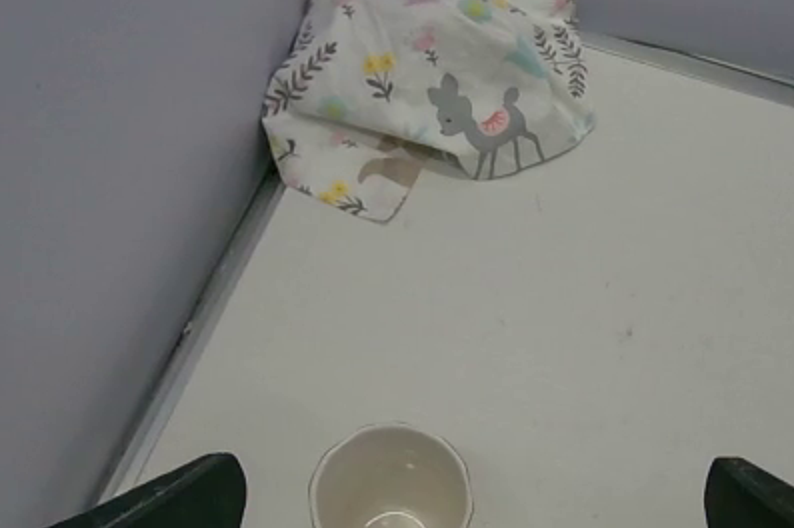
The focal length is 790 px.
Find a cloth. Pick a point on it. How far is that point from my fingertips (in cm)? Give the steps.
Where the fingertips would meet: at (475, 469), depth ≈ 14.9 cm
Cloth: at (413, 67), depth ≈ 59.6 cm
Ahead = object depth - fingertip depth = 59.6 - 14.9 = 44.7 cm
Right of the fingertips ≈ -6.4 cm
Down from the fingertips ≈ -25.6 cm
Straight-line distance = sqrt(ahead^2 + right^2 + down^2) = sqrt(44.7^2 + (-6.4)^2 + (-25.6)^2) = 51.9 cm
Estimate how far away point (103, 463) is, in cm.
52.9
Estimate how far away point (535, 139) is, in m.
0.63
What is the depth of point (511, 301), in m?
0.58
